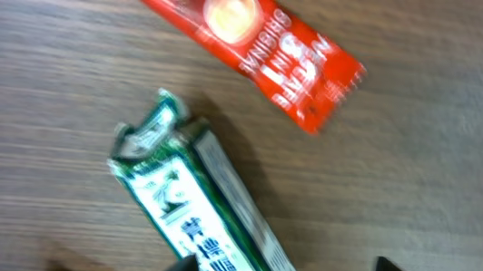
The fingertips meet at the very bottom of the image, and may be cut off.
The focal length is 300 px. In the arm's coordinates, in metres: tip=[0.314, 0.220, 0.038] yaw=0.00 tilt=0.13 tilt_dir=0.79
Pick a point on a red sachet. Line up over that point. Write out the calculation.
Red sachet: pixel (303, 72)
Spot straight below the gripper: (277, 200)
Gap right in the image ≈ 0.010 m
Gap up in the image ≈ 0.060 m
Image right, in the arm's axes = (cos(yaw), sin(yaw)) = (cos(0.00), sin(0.00)) = (1.000, 0.000)
Image up, in the arm's axes = (-sin(yaw), cos(yaw)) = (0.000, 1.000)
Move = gap right · image right + gap up · image up = 0.010 · (1.000, 0.000) + 0.060 · (0.000, 1.000) = (0.010, 0.060) m
Target = tip + move = (0.314, 0.220) + (0.010, 0.060) = (0.324, 0.280) m
Distance to move = √(0.010² + 0.060²) = 0.061 m
Lined up to begin with (within 0.02 m)? 0.061 ≥ 0.02, so no
